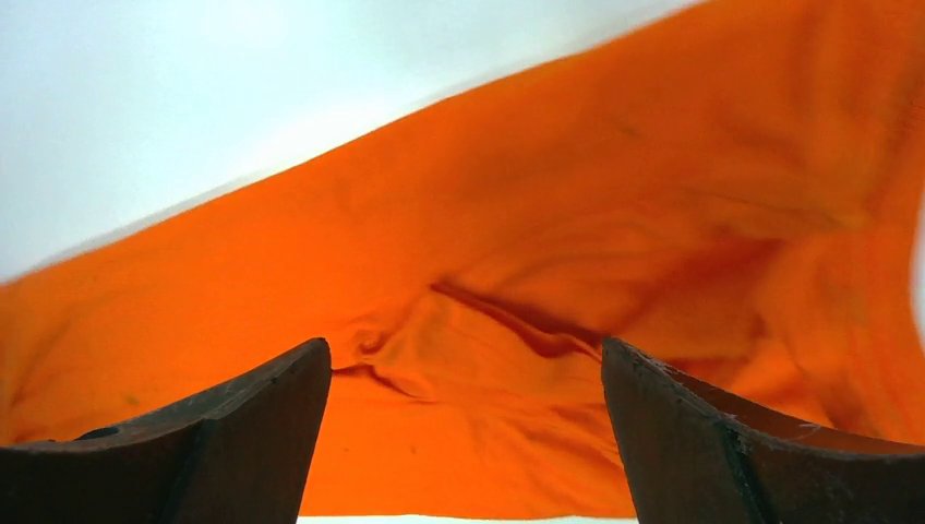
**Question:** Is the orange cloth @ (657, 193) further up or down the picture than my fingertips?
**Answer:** The orange cloth @ (657, 193) is further up in the picture.

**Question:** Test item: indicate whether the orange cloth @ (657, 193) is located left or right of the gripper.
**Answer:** The answer is right.

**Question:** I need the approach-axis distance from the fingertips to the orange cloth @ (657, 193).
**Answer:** Close to 5.7cm.

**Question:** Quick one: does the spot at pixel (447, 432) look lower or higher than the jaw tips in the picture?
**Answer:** The spot at pixel (447, 432) is lower in the picture.

